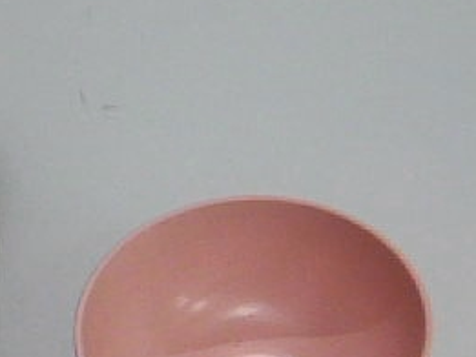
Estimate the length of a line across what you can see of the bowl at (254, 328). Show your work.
True size ≈ 13.8 cm
Opposite edges: (75, 330), (429, 330)
Size in the image = 429 - 75 = 354 px
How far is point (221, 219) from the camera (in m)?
0.399
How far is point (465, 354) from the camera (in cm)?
39.9
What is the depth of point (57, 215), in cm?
48.7
